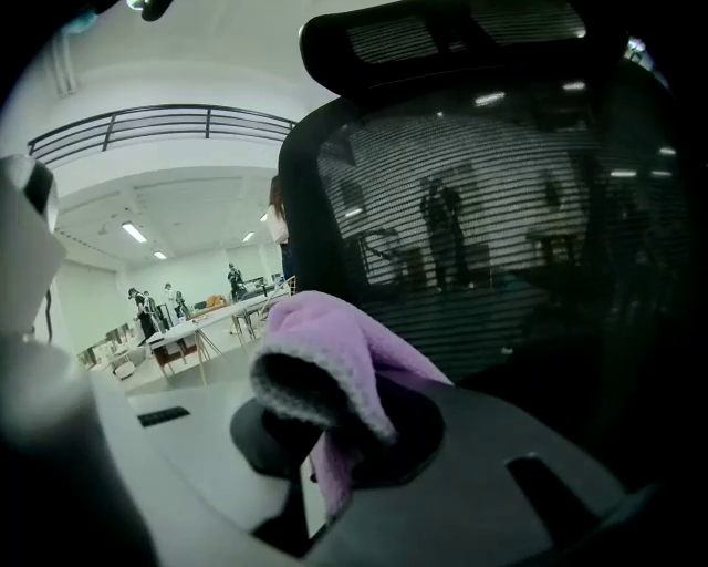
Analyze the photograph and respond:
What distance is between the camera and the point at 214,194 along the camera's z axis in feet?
7.845

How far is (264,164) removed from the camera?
1.957m
